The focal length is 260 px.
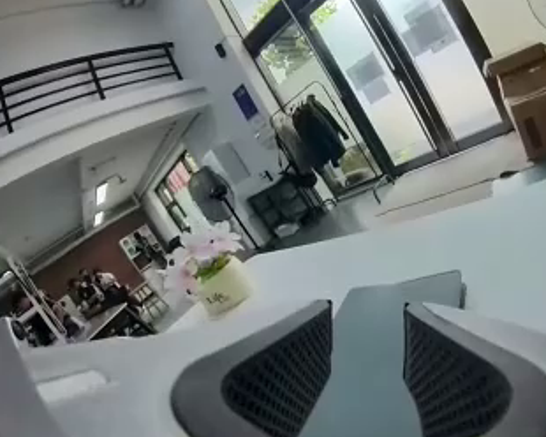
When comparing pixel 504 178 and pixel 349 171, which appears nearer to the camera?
pixel 504 178

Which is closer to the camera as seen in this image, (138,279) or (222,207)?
(222,207)

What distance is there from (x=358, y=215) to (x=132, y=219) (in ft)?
22.253

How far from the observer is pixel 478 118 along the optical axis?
2.043 meters

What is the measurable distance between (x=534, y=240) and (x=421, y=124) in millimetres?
2832

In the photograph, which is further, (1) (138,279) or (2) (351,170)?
(1) (138,279)

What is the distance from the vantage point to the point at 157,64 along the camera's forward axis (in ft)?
13.224

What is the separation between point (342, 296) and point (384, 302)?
10.3 cm

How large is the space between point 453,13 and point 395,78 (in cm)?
92.5

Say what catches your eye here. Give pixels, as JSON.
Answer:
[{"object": "notebook", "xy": [370, 406]}]

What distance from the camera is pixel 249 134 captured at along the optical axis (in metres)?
3.933

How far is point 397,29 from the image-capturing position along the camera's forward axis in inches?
83.40

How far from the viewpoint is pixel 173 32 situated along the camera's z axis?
156.91 inches

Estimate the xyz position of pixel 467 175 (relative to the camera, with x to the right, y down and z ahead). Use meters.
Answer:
(1.655, -0.336, 1.869)

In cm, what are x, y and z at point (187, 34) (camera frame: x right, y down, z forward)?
(-153.6, -278.6, 378.6)

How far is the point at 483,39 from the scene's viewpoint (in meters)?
1.592

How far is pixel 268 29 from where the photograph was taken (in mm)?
3098

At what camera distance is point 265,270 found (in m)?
0.679
